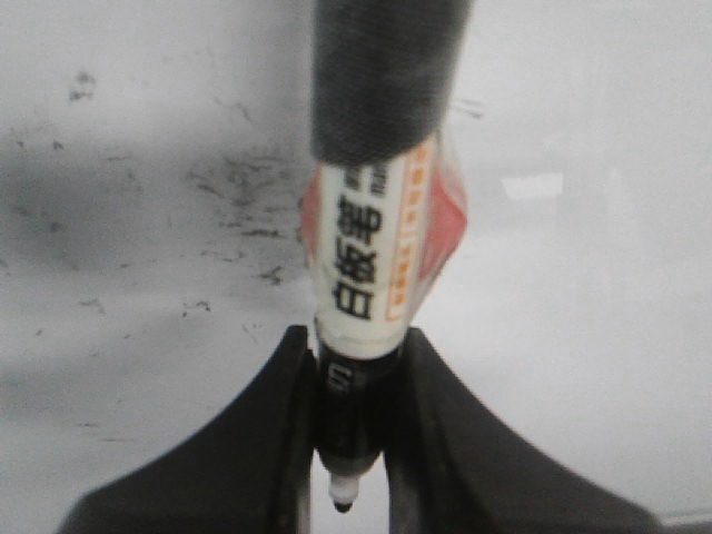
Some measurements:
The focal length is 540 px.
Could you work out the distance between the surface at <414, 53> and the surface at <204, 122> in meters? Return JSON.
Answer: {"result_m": 0.063}
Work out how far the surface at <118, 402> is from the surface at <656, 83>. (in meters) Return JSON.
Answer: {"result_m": 0.182}
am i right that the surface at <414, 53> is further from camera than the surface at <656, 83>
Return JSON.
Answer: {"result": false}
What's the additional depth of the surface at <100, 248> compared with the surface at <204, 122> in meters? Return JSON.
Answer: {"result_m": 0.023}
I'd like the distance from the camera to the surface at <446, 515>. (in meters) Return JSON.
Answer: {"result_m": 0.067}
